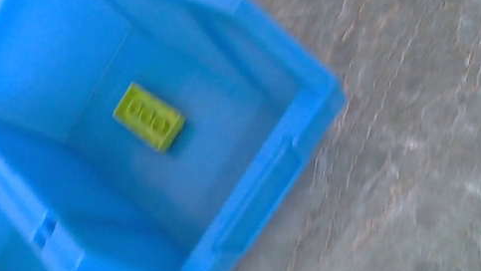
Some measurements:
In camera coordinates, the lime green lego at [156, 123] has a depth of 31.2 cm.
The true width of the lime green lego at [156, 123] is 3.3 cm.
